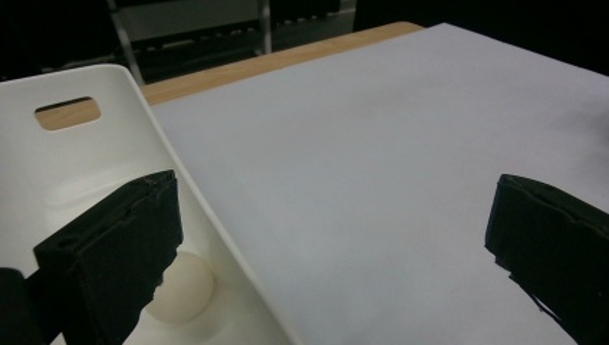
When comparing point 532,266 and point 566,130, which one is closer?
point 532,266

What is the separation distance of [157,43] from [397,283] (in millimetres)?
1711

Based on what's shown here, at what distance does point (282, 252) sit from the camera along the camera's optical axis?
0.758ft

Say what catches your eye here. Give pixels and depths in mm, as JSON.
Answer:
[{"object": "pale ball", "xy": [183, 288], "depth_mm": 185}]

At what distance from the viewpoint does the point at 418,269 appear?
22.4 centimetres

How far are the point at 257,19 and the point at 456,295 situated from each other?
1921 millimetres

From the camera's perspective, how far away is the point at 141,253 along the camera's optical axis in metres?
0.07

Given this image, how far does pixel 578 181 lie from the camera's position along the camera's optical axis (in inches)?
11.75

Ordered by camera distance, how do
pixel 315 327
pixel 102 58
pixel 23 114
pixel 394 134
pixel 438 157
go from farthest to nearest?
1. pixel 102 58
2. pixel 394 134
3. pixel 438 157
4. pixel 23 114
5. pixel 315 327

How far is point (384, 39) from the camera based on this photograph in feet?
1.93

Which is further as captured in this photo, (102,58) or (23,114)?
(102,58)

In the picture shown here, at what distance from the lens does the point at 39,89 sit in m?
0.22

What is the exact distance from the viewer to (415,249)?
0.776ft

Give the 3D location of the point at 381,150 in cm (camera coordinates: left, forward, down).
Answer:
(-7.9, 32.4, -2.3)

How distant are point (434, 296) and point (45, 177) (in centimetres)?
31.0

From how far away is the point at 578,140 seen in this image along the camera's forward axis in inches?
13.76

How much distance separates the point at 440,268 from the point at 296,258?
0.343ft

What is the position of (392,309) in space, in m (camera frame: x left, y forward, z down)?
(-0.057, 0.202, 0.089)
